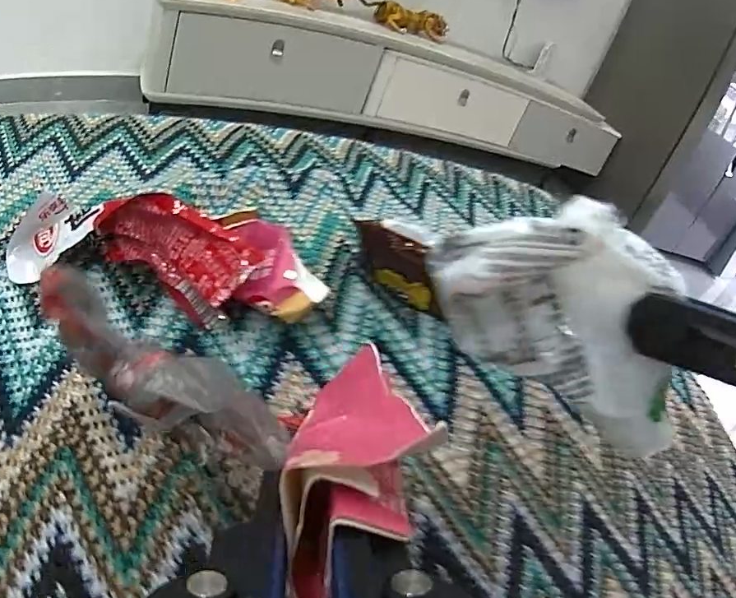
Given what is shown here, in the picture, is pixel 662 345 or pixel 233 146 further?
pixel 233 146

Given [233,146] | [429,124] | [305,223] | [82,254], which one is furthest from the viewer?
[429,124]

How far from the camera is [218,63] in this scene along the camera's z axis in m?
1.182

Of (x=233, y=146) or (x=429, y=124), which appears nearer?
(x=233, y=146)

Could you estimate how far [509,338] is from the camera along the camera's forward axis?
154 millimetres

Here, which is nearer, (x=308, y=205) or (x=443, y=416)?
(x=443, y=416)

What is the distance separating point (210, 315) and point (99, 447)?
0.072 meters

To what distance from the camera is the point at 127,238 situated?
19.2 centimetres

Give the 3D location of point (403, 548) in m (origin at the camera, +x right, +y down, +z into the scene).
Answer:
(0.007, 0.046, 0.085)

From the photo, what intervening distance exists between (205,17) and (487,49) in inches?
45.00

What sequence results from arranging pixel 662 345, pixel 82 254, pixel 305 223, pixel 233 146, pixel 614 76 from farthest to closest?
pixel 614 76
pixel 233 146
pixel 305 223
pixel 82 254
pixel 662 345

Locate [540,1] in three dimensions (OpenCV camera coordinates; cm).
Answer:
(71.3, -119.3, 167.7)

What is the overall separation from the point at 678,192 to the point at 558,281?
2.167m

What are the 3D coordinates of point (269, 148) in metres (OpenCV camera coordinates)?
(-0.065, -0.104, 0.330)

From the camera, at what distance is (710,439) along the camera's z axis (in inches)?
10.80

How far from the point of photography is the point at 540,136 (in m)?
1.801

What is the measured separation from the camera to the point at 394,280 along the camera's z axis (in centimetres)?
24.5

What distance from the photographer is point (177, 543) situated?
0.130m

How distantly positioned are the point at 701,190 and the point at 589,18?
88.4 centimetres

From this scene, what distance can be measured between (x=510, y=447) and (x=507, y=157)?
6.448 ft

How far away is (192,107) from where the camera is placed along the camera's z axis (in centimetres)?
130.6

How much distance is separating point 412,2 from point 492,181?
144.5cm

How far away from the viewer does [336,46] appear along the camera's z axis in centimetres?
128.1
